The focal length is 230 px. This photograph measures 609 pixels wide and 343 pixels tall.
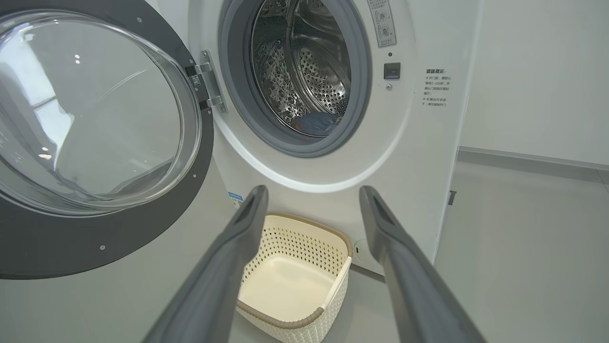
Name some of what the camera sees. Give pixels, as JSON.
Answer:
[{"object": "clothes", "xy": [318, 125]}]

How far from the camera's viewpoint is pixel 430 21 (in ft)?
0.836

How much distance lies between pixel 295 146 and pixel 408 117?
223mm

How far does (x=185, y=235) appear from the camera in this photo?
2.567 feet

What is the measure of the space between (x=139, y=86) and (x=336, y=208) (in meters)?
0.405

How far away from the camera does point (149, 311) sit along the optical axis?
0.554 meters

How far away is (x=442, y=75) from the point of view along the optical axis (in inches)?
10.81

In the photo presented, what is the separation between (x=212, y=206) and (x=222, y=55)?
57.2 cm

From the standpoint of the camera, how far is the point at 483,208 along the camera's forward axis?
696 millimetres

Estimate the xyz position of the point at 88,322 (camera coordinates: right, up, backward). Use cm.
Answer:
(-52.1, -31.7, -54.5)

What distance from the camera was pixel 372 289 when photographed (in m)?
0.534

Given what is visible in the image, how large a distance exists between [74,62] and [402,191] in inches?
20.27

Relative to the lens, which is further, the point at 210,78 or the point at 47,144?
the point at 210,78

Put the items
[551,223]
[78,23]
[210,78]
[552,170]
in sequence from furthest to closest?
[552,170]
[551,223]
[210,78]
[78,23]

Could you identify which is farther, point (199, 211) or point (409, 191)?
point (199, 211)

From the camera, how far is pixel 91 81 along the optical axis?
0.329 m

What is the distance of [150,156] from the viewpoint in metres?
0.405

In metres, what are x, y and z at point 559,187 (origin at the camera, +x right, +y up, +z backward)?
(0.822, 0.012, -0.715)
